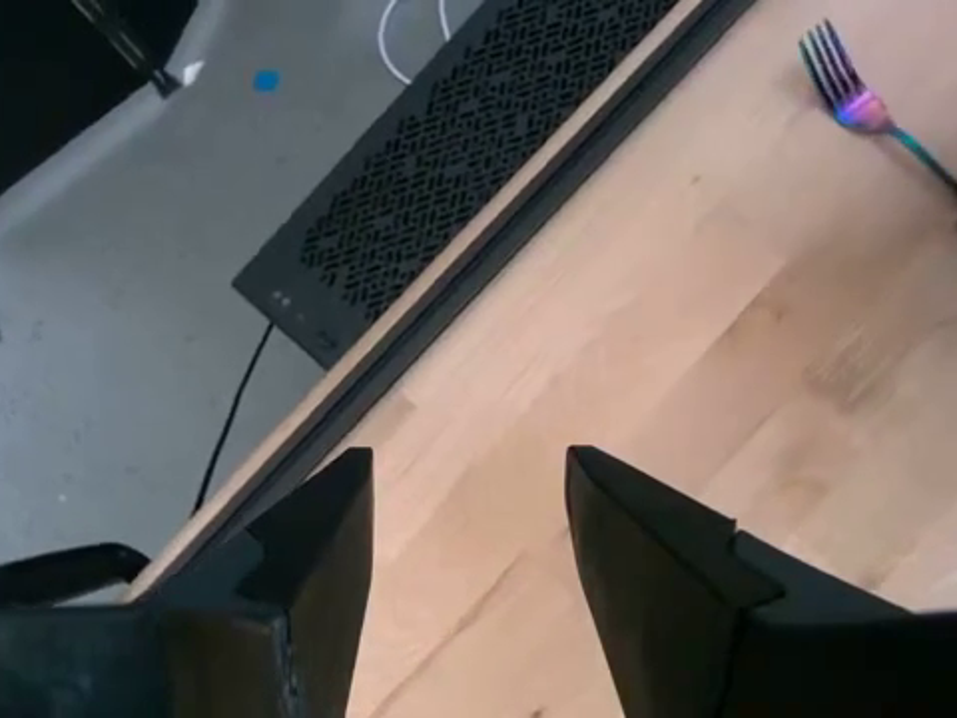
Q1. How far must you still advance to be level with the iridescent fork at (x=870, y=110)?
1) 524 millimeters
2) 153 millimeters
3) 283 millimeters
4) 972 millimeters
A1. 3)

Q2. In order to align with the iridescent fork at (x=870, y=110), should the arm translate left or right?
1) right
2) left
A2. 1)

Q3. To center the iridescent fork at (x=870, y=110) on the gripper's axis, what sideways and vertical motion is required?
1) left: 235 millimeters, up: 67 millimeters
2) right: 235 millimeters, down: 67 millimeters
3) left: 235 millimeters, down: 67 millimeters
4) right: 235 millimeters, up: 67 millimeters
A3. 4)

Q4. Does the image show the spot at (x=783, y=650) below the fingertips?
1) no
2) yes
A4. 2)

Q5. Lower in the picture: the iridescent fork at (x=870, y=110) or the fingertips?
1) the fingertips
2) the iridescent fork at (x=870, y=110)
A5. 1)

